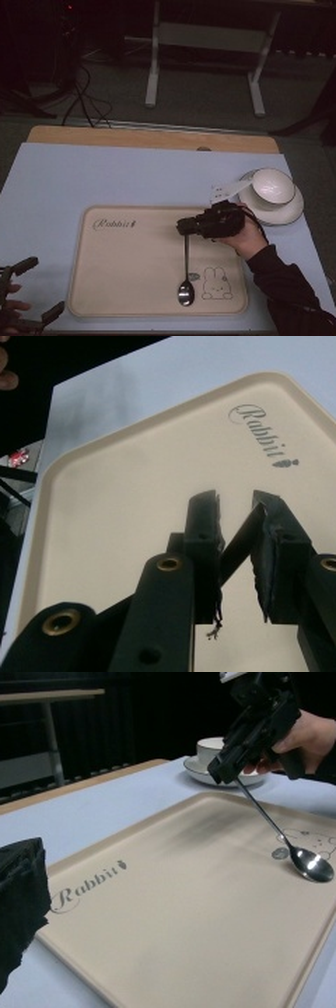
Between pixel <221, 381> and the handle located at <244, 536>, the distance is 0.29 m.
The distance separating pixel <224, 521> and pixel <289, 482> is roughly 0.06 m.
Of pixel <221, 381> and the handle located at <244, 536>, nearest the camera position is the handle located at <244, 536>.
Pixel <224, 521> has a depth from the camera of 0.22 m.
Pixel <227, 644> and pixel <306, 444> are 0.16 m apart.
